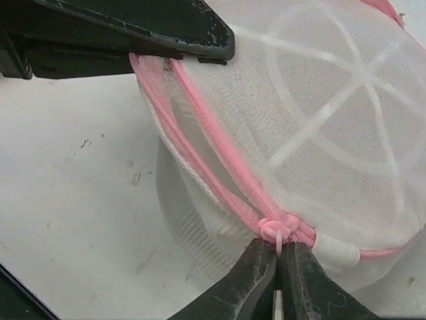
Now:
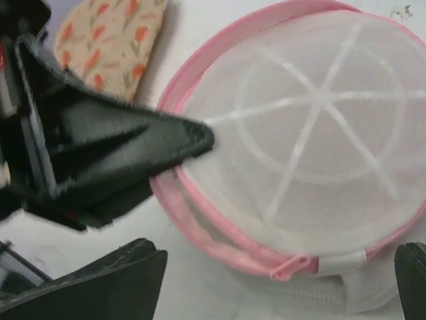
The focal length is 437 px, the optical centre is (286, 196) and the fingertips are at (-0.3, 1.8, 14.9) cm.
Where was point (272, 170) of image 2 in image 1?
[291, 118]
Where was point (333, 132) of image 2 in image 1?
[365, 115]
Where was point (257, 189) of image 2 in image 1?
[266, 128]
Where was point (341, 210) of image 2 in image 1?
[347, 197]
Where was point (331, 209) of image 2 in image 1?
[338, 190]
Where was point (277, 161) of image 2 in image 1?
[300, 110]
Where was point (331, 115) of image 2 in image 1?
[369, 97]
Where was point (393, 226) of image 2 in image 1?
[388, 242]
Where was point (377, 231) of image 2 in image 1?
[374, 238]
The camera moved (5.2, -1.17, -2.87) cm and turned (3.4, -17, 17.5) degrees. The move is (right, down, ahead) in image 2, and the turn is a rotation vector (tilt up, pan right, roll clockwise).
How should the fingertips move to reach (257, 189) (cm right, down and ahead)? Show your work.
In image 1: (266, 128)
Lens distortion: small
Without the rotation = (266, 128) rotated by (-3.4, 17, -17.5) degrees = (379, 142)
Disparity in x = 379 - 257 = 122 px
Pixels from centre = 379 - 286 = 93 px
Depth = (focal length * move right - pixels from centre * move ahead) / disparity = (437 * 5.2 - 93 * (-2.87)) / 122 = (2272.4 - (-266.91)) / 122 = 2539.31 / 122 = 20.8 cm
Right of the camera = (x - centre x) * depth / focal length = (257 - 286) * 20.8 / 437 = -1.4 cm
Down from the camera = (y - centre y) * depth / focal length = (189 - 196) * 20.8 / 437 = -0.3 cm
Offset = (right, down, depth) - fingertips = (-1.4, -0.3, 20.8) - (-0.3, 1.8, 14.9) = (-1.1, -2.1, 5.9) cm
If I closed now, would that point be between the fingertips? no
